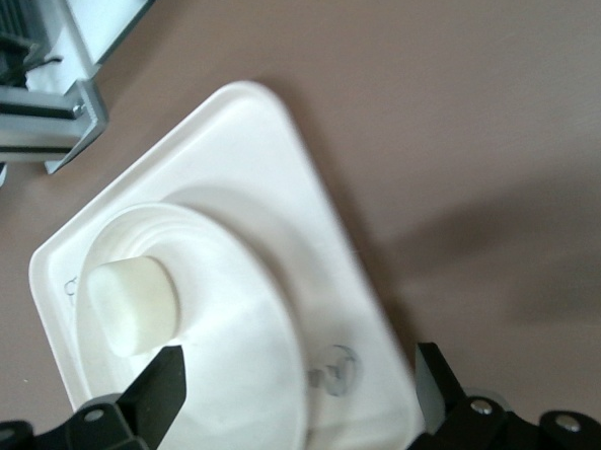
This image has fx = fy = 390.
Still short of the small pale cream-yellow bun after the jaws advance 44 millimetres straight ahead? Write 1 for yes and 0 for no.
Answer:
1
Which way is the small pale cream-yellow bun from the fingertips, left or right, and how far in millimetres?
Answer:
The lateral offset of the small pale cream-yellow bun from the gripper fingertips is 115 millimetres to the left.
